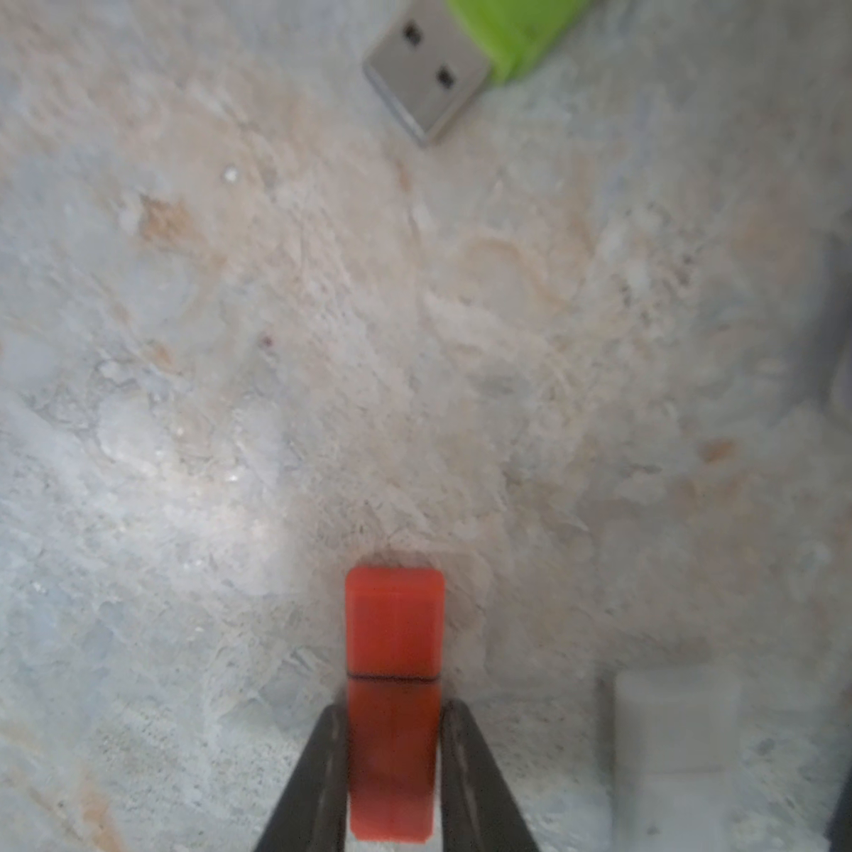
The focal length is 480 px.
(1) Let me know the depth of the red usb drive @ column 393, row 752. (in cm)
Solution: 8.6 cm
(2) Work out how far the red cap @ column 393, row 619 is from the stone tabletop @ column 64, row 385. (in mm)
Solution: 67 mm
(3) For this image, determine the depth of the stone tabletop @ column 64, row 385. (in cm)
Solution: 8.2 cm
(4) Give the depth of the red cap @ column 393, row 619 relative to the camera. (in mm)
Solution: 82 mm
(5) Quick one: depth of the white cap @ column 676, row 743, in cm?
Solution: 9.5 cm
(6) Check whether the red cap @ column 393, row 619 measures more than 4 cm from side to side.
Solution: No
